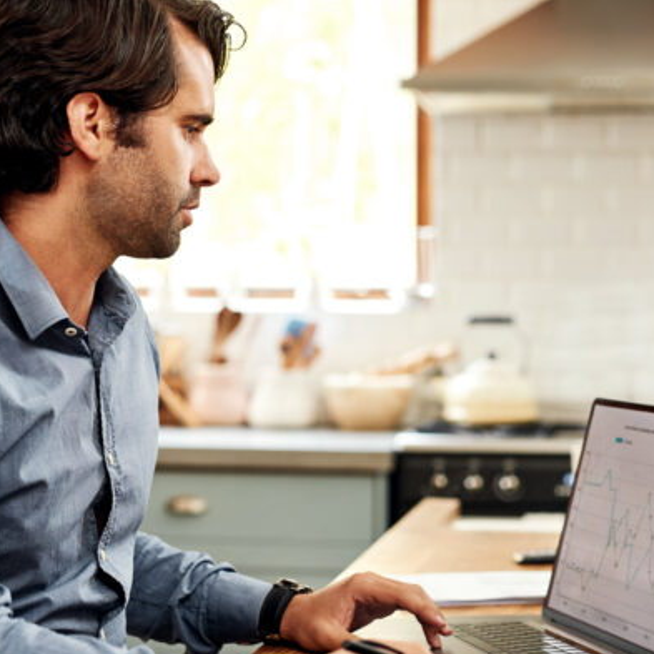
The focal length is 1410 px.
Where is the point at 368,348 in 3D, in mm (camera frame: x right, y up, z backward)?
(134, -70, -4565)

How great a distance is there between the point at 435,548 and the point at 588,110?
237 cm

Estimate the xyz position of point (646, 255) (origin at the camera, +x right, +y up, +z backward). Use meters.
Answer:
(1.00, 0.22, -4.47)

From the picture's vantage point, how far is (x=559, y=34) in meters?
4.05

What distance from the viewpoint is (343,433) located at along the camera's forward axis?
4.22 m

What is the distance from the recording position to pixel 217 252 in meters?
4.71

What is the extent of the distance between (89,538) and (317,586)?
2.13 metres

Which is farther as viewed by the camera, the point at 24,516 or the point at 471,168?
the point at 471,168

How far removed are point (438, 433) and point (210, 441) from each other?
646 mm

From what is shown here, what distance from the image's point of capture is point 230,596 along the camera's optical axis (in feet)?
6.07

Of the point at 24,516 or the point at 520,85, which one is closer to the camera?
the point at 24,516

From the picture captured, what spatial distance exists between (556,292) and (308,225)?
2.76 feet

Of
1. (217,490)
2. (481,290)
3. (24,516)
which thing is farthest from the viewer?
(481,290)

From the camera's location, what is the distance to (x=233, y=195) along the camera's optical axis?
15.4 feet

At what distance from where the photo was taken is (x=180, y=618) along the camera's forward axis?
1.89 meters

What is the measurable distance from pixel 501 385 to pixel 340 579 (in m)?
2.34

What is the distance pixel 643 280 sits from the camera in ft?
14.7

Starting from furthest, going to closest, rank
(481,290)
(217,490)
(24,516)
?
1. (481,290)
2. (217,490)
3. (24,516)

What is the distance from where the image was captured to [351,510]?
3762 mm

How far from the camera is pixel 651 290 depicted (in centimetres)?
447

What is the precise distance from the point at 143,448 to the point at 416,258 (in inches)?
115

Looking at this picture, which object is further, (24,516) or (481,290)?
(481,290)

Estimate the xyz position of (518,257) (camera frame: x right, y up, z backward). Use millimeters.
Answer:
(605, 221, -4489)
